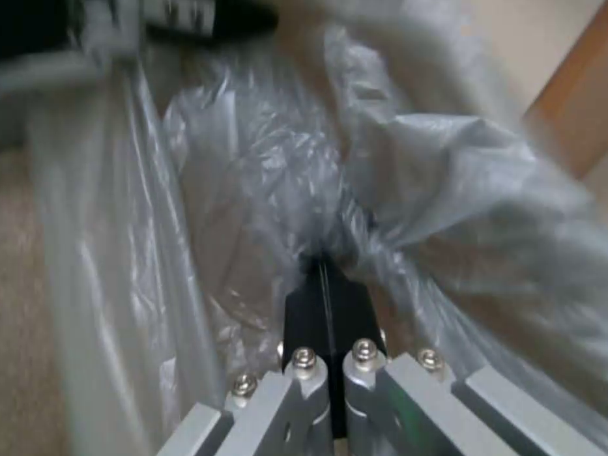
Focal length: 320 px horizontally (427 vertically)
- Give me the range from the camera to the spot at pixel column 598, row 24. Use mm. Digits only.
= 190
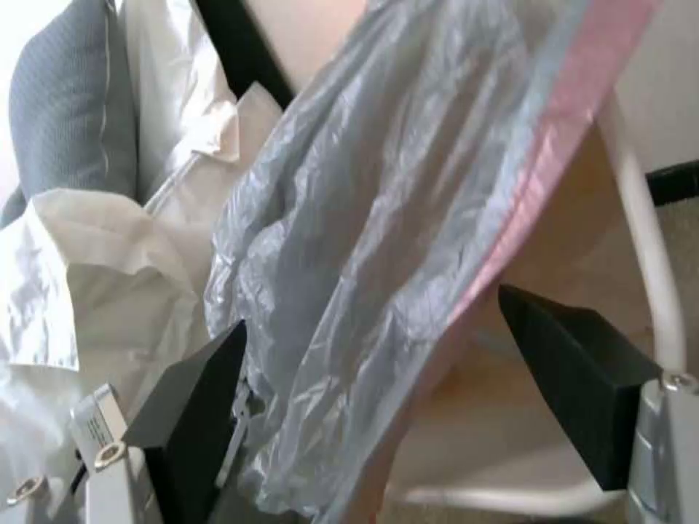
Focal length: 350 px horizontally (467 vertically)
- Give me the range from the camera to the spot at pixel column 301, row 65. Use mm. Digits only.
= 789
